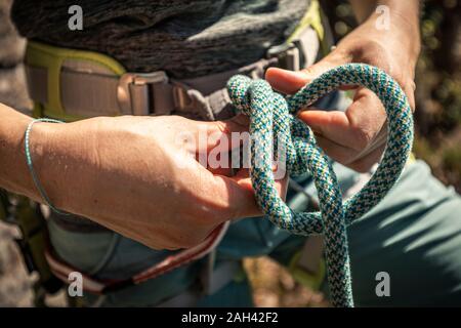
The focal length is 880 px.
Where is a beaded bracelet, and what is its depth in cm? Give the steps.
Position in the image: (32, 166)
Edge pixels: (31, 122), (53, 211)
Size in the image = sqrt((53 - 31)^2 + (211 - 122)^2) = 92 px
Physical size ≈ 5.4 cm
Distance from the camera = focal length * physical size / size in the image = 880 * 5.4 / 92 = 51.7 cm
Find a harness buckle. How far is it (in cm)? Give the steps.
Position in the image: (139, 92)
Edge pixels: (120, 109), (164, 72)
Size in the image = sqrt((164 - 120)^2 + (109 - 72)^2) = 57 px
Physical size ≈ 3.8 cm
Distance from the camera = focal length * physical size / size in the image = 880 * 3.8 / 57 = 58.7 cm
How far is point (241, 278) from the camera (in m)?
0.771
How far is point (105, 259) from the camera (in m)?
0.660
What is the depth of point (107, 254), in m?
0.656
